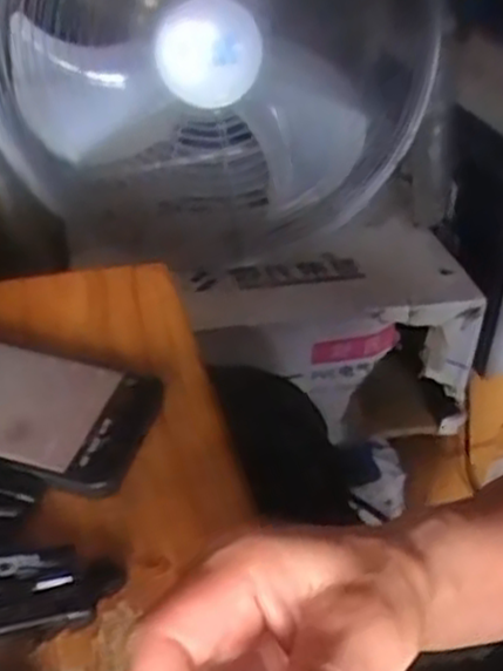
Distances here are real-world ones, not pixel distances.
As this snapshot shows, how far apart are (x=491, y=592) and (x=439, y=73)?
2.166 feet

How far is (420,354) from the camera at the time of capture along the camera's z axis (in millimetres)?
967

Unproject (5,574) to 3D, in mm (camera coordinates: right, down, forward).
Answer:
(-97, 94, 338)

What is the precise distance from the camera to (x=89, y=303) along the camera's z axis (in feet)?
1.636

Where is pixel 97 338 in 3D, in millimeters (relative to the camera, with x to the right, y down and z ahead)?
(-85, 2, 476)

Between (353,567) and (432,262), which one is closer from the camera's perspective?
(353,567)

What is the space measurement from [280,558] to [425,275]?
718 millimetres

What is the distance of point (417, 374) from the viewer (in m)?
0.975

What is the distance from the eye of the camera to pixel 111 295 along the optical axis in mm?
503

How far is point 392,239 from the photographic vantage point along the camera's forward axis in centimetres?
98.8

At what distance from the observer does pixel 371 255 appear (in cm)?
96.6

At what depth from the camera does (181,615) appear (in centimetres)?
23.7

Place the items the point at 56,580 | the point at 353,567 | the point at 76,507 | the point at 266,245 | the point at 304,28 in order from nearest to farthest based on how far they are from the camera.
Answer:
the point at 353,567, the point at 56,580, the point at 76,507, the point at 304,28, the point at 266,245

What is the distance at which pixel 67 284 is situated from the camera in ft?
1.677

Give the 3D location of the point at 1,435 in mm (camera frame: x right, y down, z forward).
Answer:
(-116, 47, 398)

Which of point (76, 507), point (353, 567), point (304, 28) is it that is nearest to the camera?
point (353, 567)

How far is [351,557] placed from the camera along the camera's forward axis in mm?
266

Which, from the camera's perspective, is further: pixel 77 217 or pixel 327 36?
pixel 77 217

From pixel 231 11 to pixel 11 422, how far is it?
520 mm

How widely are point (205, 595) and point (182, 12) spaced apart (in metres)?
0.630

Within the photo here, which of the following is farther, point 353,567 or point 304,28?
point 304,28

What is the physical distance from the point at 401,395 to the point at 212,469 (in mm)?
601

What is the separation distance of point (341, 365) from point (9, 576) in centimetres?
62.6
